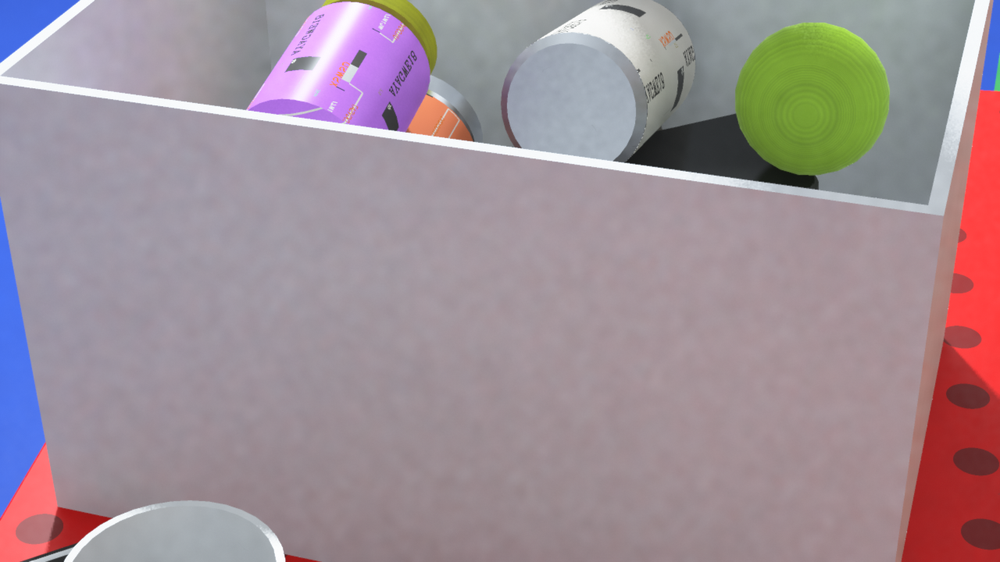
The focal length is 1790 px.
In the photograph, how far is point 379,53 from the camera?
2.516ft

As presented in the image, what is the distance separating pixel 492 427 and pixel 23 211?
0.215 metres

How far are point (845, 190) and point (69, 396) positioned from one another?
0.397 meters

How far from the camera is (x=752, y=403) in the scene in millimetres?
683

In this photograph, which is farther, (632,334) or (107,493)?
(107,493)

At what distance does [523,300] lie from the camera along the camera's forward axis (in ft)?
2.265

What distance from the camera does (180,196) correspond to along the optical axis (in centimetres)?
71.5

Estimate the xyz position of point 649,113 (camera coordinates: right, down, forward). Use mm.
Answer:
(65, -73, 778)

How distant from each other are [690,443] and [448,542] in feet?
0.419

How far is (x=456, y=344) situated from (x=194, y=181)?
0.123 meters

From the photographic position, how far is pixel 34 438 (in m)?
2.334

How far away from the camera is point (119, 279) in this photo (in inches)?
29.46

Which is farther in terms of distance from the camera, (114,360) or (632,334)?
(114,360)

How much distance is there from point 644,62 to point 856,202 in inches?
7.22

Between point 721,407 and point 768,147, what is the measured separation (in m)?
0.141

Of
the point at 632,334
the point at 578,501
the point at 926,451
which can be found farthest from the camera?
the point at 926,451

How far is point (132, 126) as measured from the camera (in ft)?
2.311

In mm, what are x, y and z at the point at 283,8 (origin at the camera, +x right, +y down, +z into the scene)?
(-116, -146, 956)

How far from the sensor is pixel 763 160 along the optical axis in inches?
31.97

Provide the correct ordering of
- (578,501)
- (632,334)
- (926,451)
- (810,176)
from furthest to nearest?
(926,451) → (810,176) → (578,501) → (632,334)

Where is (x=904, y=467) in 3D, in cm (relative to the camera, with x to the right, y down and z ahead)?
(15.3, 7.1, 67.6)

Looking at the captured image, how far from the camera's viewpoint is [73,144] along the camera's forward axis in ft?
2.357
